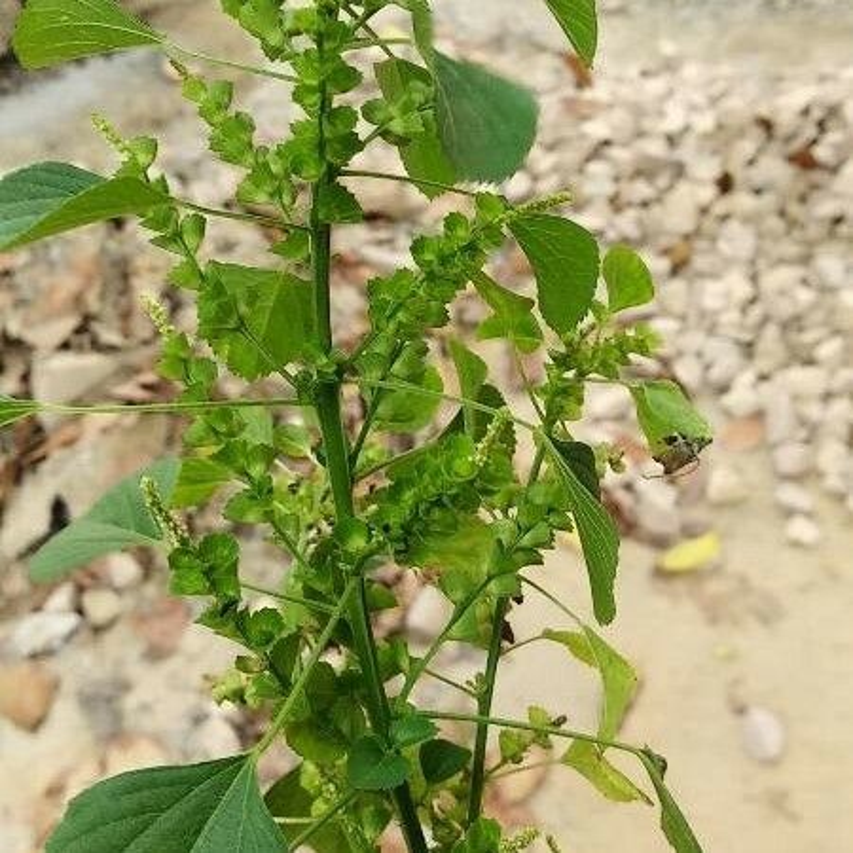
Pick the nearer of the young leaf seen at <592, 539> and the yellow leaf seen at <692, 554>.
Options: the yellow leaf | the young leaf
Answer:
the young leaf
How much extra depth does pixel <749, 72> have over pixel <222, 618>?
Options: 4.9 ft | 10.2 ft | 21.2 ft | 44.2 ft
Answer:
4.9 ft
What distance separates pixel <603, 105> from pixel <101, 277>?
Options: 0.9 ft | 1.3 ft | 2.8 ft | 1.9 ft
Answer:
1.9 ft
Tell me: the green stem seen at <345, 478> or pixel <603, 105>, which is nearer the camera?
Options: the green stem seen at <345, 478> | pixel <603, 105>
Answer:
the green stem seen at <345, 478>
